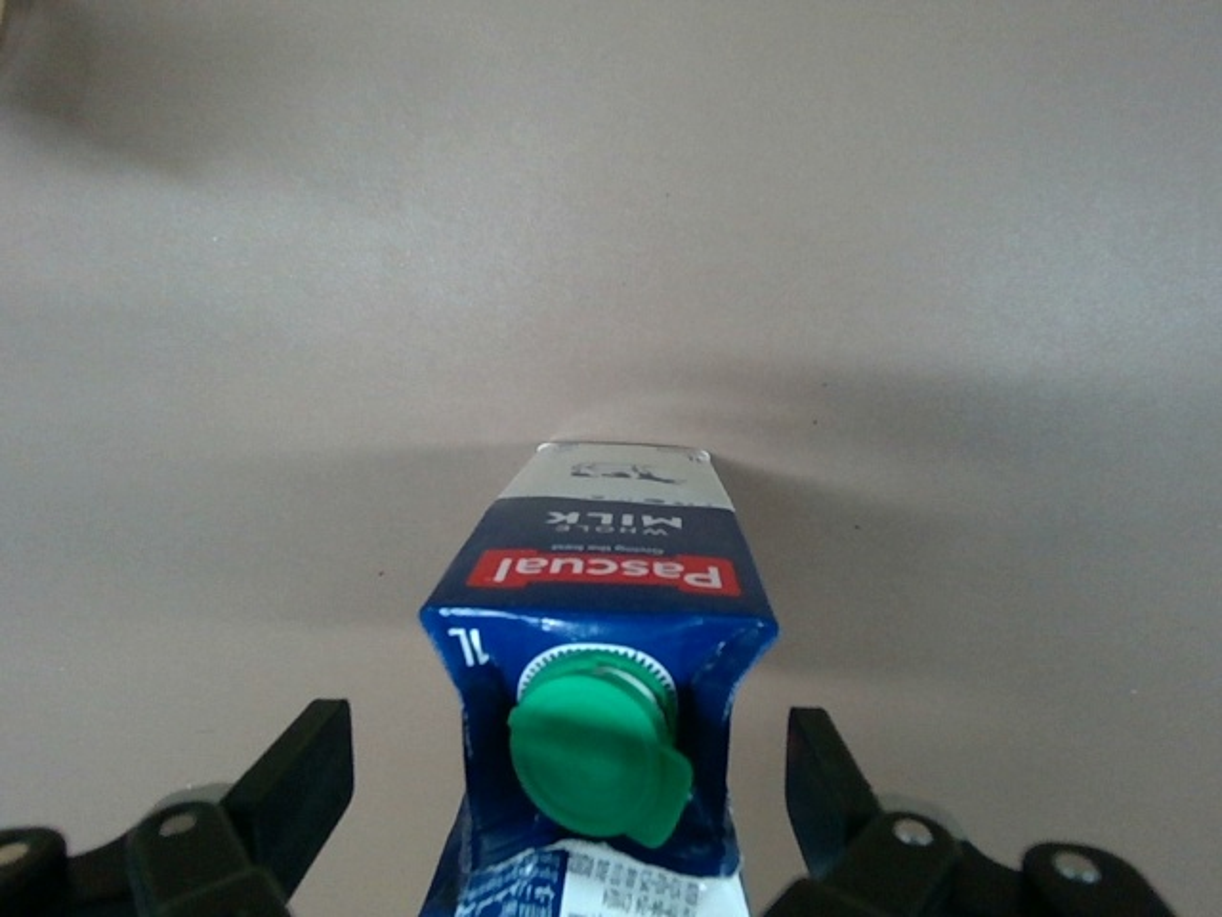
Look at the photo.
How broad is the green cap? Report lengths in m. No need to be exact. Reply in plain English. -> Just about 0.03 m.
